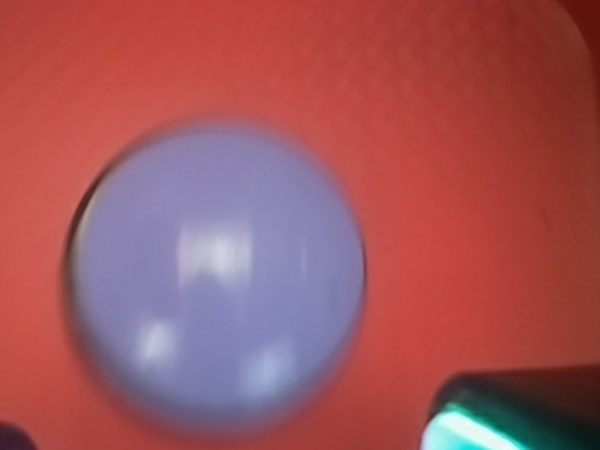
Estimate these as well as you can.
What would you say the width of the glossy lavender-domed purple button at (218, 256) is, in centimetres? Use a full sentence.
To grasp the glossy lavender-domed purple button at (218, 256), the gripper must open about 7.4 centimetres.
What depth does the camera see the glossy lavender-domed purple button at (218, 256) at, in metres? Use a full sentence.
From the lens, the glossy lavender-domed purple button at (218, 256) is about 0.125 metres away.
